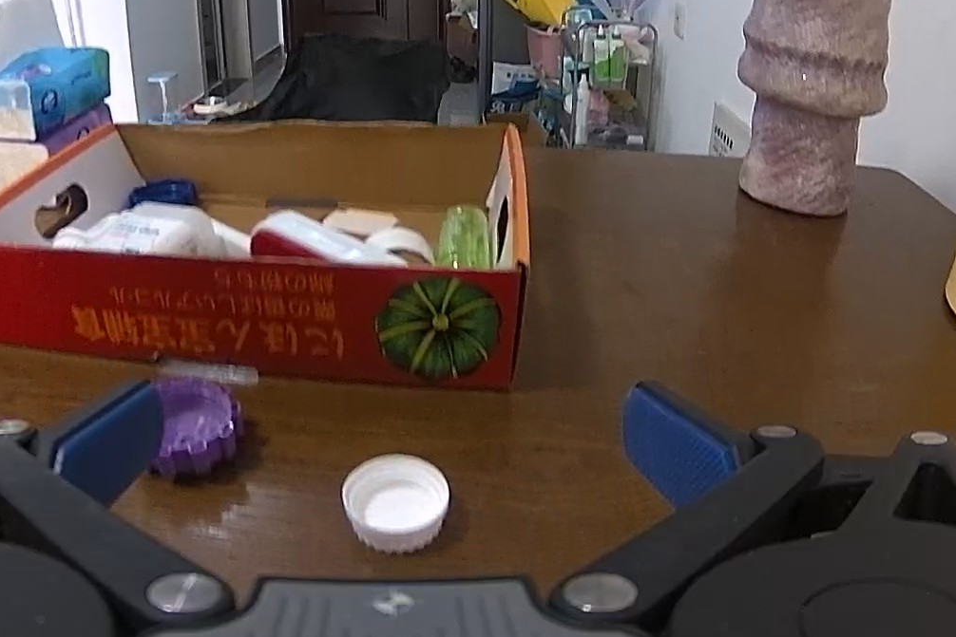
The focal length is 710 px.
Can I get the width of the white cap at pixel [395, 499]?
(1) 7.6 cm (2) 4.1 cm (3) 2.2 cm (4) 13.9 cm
2
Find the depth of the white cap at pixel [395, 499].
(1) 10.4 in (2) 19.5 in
1
